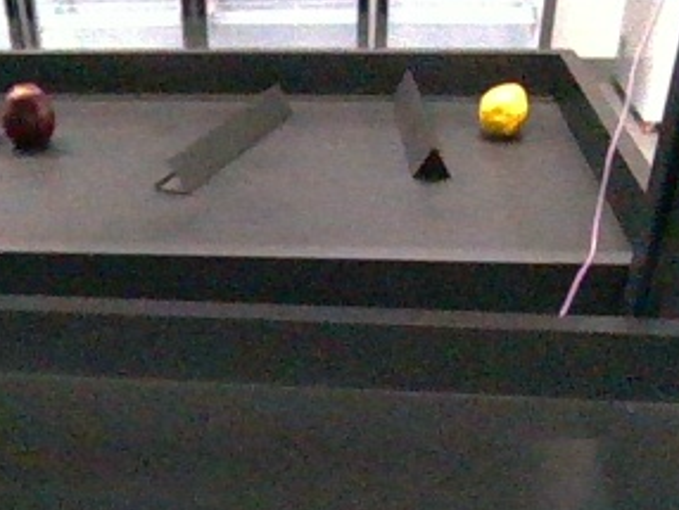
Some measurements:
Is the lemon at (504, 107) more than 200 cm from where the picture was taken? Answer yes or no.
No.
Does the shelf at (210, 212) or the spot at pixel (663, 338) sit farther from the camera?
Looks like the shelf at (210, 212).
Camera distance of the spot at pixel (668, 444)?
79 cm, roughly.
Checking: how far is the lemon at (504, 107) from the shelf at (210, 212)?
approx 50 cm
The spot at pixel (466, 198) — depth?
I'd estimate 124 cm.
